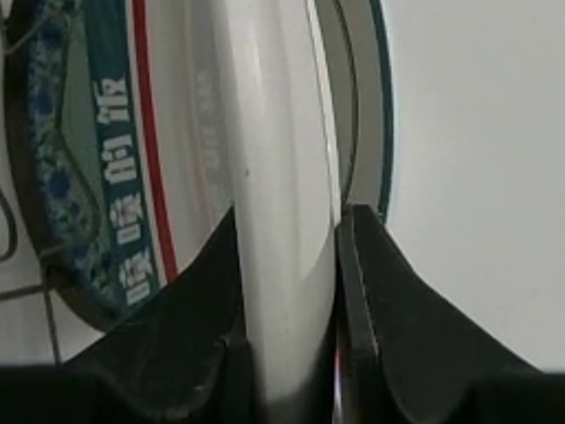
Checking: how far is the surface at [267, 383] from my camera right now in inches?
3.8 inches
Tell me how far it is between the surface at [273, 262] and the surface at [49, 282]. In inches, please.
11.0 inches
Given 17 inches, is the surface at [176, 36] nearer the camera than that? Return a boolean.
True
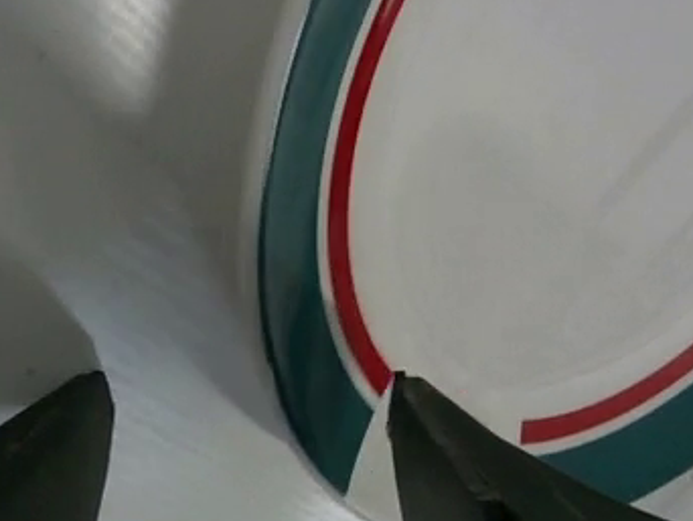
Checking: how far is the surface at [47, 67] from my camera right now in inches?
4.6 inches
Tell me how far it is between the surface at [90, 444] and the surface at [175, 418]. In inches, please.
1.0 inches
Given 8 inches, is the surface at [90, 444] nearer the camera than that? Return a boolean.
True
